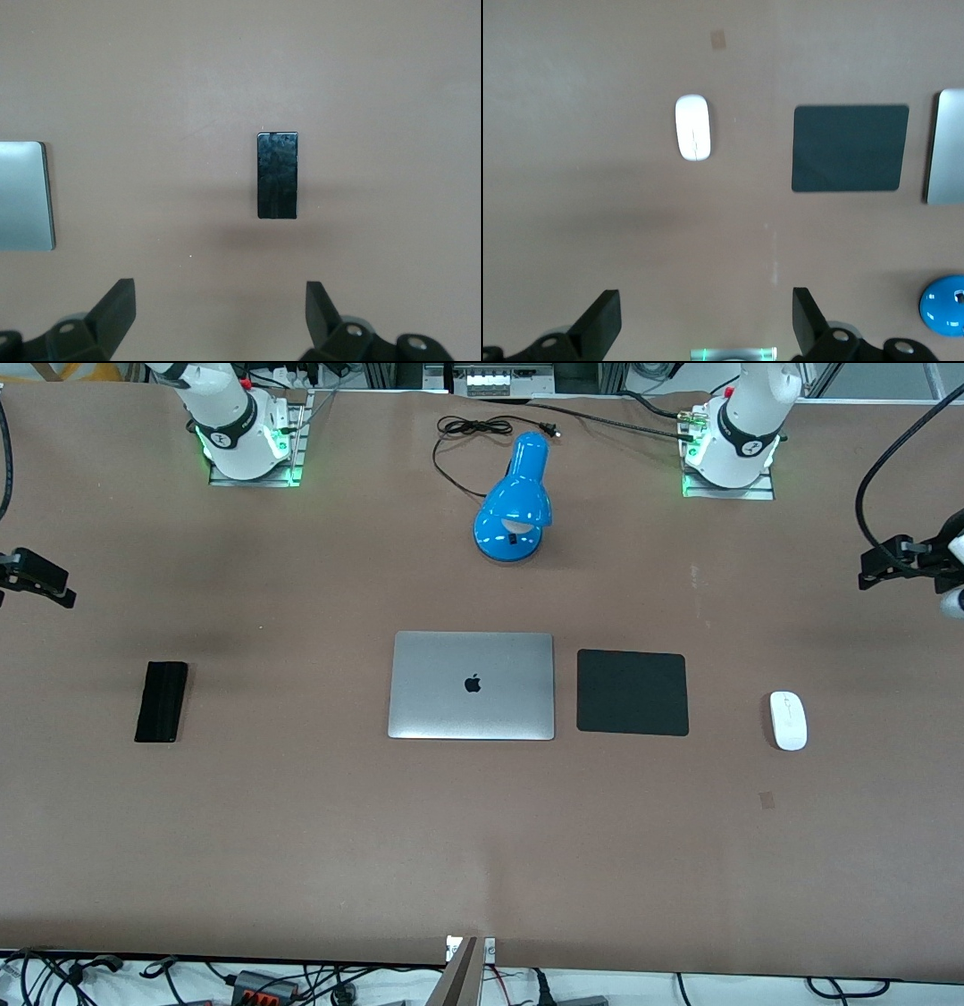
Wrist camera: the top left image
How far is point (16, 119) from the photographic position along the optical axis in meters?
0.54

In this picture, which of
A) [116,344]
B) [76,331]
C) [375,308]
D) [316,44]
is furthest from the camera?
[375,308]

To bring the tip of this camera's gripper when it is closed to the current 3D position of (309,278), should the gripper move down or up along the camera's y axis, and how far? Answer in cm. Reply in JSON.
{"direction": "down", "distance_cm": 12.5}

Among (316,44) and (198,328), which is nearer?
(316,44)

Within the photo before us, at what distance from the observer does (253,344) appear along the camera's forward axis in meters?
0.58

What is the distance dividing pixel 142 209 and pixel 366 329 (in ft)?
1.66

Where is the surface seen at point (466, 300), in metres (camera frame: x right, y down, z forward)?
(0.424, 0.224, 0.544)

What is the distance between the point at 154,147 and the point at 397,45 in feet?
1.50

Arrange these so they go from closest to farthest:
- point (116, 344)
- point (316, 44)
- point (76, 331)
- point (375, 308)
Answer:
1. point (76, 331)
2. point (116, 344)
3. point (316, 44)
4. point (375, 308)

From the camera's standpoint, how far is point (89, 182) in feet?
1.80

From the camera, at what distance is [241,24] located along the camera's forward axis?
1.628 feet

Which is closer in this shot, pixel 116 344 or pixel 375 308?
pixel 116 344

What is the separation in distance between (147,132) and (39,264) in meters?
0.35

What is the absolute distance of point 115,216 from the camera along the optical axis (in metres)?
0.56

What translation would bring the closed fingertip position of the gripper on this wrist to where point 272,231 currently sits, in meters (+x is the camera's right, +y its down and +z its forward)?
(0.067, 0.033, 0.381)

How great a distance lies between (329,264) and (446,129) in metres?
0.32

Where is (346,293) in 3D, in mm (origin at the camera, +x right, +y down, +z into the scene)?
(200, 213, 554)

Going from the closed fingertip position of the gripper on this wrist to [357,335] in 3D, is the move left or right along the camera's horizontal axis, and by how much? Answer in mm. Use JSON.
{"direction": "right", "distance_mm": 51}

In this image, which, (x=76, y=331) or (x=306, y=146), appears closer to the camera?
(x=76, y=331)

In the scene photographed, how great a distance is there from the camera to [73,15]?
50.7 centimetres

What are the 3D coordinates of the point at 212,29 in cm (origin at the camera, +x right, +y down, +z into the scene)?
(-5.2, -26.4, 50.0)

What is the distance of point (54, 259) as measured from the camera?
574 mm

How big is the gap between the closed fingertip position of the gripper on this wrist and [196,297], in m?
0.45

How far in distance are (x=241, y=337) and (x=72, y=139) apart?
504mm

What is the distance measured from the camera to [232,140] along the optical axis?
0.53 meters

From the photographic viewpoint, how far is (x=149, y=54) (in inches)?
20.11

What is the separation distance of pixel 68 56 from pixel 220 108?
0.946ft
